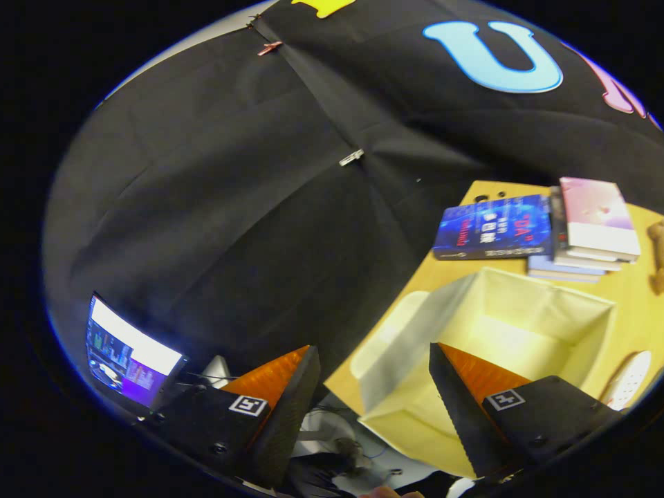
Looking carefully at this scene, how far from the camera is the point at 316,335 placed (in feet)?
2.869

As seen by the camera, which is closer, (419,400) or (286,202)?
(419,400)

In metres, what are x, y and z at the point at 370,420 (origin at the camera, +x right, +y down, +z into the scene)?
(0.034, 0.244, 0.201)

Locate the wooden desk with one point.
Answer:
(645,311)

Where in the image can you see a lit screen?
(130, 360)

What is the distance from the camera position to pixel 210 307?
65.1cm

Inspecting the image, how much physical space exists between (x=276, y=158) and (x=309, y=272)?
0.471 m

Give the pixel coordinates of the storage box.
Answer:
(535, 304)

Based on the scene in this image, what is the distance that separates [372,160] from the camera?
824mm

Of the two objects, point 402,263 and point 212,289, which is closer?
point 212,289

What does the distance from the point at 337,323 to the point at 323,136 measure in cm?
85.6

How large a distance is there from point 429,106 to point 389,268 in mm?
801

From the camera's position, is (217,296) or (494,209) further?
(217,296)

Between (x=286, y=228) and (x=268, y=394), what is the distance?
697 millimetres

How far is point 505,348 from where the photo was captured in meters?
0.255

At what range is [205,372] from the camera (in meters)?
0.654

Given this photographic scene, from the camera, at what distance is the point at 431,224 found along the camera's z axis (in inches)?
37.37

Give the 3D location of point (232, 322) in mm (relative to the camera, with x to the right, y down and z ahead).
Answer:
(-353, 279, 694)

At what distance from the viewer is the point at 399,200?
91.6 centimetres

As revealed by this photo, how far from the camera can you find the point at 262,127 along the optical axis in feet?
2.067
